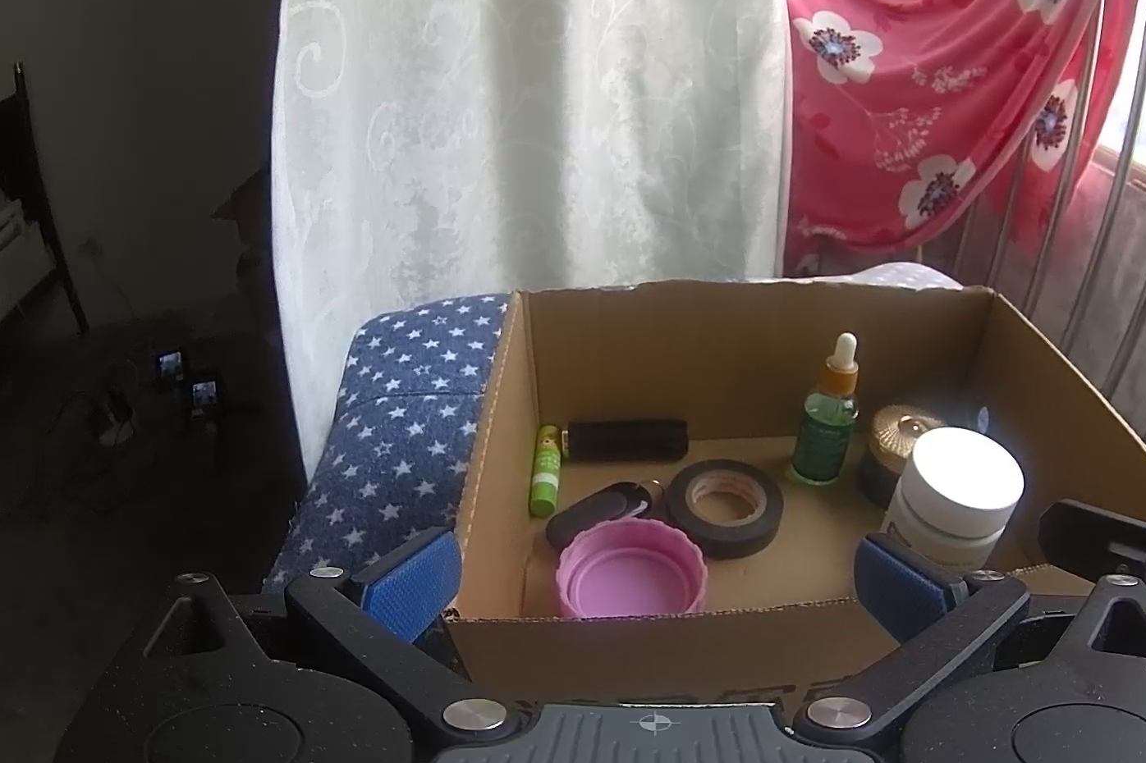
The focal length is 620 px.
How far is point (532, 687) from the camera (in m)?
0.19
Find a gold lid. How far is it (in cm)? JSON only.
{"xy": [900, 423], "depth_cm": 35.0}
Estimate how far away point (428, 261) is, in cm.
61.2
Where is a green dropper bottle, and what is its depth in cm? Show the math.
Location: (831, 408)
Opposite edges: (803, 403), (856, 414)
Apparent size = √((856 − 803)² + (414 − 403)²) = 54 px
True size ≈ 3.2 cm
Depth = focal length × true size / apparent size = 620 × 3.2 / 54 = 36.7 cm
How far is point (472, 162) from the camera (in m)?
0.61
